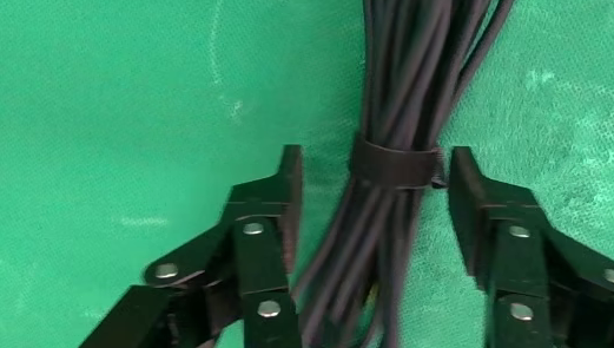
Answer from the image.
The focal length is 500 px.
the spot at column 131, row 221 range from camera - 17.4 centimeters
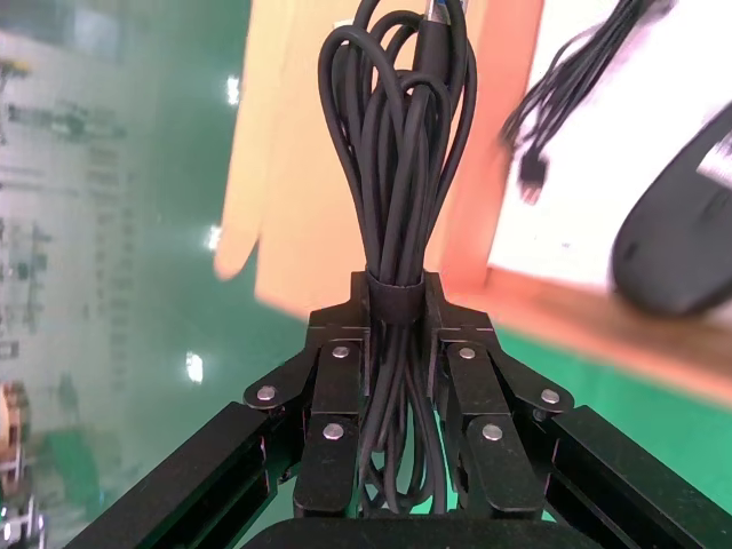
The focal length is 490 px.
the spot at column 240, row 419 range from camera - 9.8 centimeters
